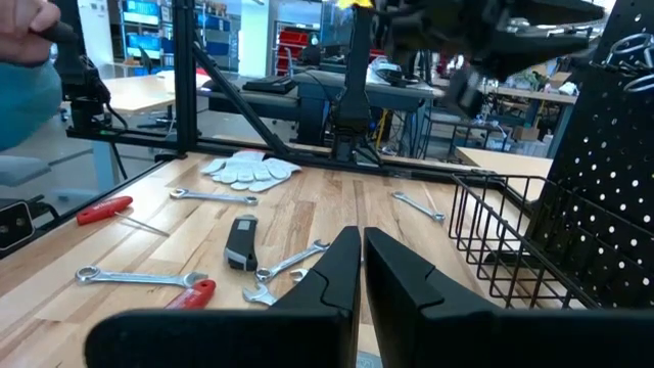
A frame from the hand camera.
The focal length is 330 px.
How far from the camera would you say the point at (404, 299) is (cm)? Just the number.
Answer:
6.4
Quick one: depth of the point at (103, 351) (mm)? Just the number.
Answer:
36
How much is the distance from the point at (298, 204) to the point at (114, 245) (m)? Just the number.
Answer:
0.267
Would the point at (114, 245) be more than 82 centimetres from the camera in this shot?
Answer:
no
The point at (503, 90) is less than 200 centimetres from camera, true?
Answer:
no
